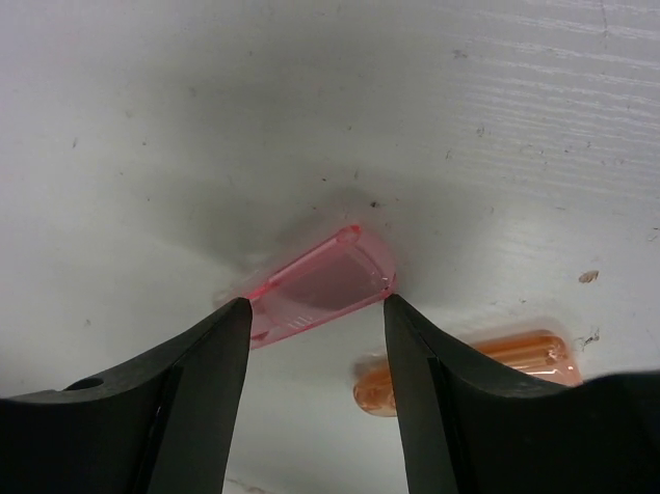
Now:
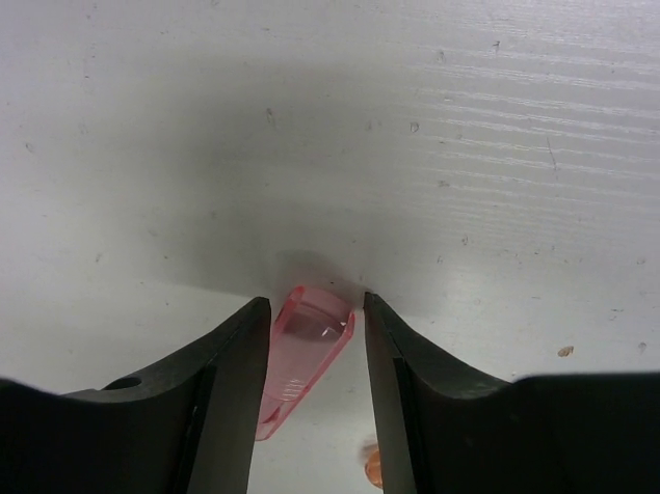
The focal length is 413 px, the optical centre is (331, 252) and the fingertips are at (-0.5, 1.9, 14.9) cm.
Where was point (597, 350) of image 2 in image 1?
[626, 274]
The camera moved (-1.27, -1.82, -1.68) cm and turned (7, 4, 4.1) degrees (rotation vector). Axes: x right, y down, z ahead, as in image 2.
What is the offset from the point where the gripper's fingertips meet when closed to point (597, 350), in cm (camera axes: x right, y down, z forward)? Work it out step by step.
Same point in image 1: (626, 274)
Lens distortion: small
Corrected for the turn = (626, 274) rotated by (-7, -4, -4.1) degrees = (590, 303)
Parallax in y = 303 - 350 = -47 px
Pixels from centre = 303 - 252 = 51 px
Depth = (focal length · move down - pixels from centre · move ahead) / parallax = (413 · (-1.82) - 51 · (-1.68)) / (-47) = (-751.66 - (-85.68)) / (-47) = -665.98 / (-47) = 14.2 cm
Right of the camera ≈ 9.3 cm
Down from the camera ≈ 3.4 cm
Offset = (right, down, depth) - fingertips = (9.3, 3.4, 14.2) - (-0.5, 1.9, 14.9) = (9.8, 1.5, -0.7) cm
Between the fingers? no
